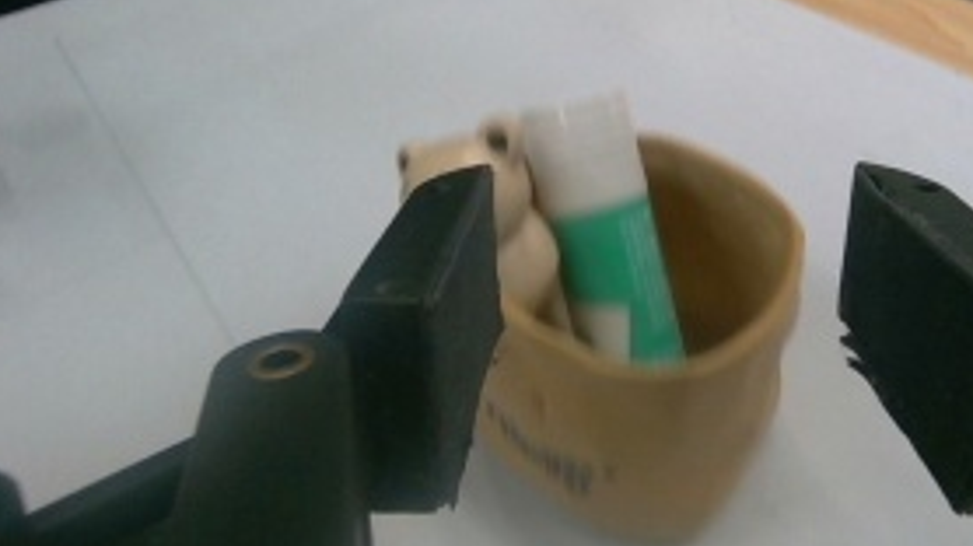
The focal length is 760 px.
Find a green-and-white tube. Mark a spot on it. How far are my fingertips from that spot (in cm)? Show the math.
Where the fingertips would meet: pixel (663, 240), depth ≈ 11.2 cm
Green-and-white tube: pixel (575, 138), depth ≈ 16.5 cm
Forward = object depth − fingertip depth = 16.5 − 11.2 = 5.3 cm
Right of the fingertips ≈ -1.5 cm
Down from the fingertips ≈ -1.8 cm
Distance = √(forward² + right² + down²) = √(5.3² + (-1.5)² + (-1.8)²) = 5.8 cm
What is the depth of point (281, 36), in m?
0.40
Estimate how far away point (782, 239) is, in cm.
17.0
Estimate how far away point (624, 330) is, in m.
0.17
